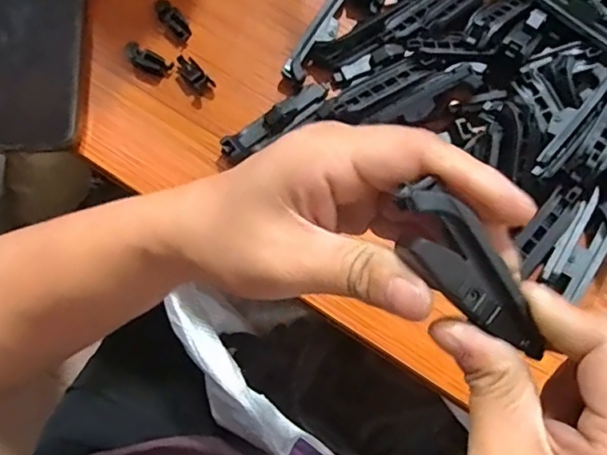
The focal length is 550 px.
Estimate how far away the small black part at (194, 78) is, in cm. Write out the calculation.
Opposite edges: (177, 57), (211, 94)
True size ≈ 3.2 cm
Apparent size = √((211 − 177)² + (94 − 57)²) = 50 px
Distance = focal length × true size ÷ apparent size = 550 × 3.2 ÷ 50 = 35.2 cm
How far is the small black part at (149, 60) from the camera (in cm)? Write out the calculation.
Opposite edges: (125, 46), (171, 71)
True size ≈ 3.2 cm
Apparent size = √((171 − 125)² + (71 − 46)²) = 52 px
Distance = focal length × true size ÷ apparent size = 550 × 3.2 ÷ 52 = 33.8 cm
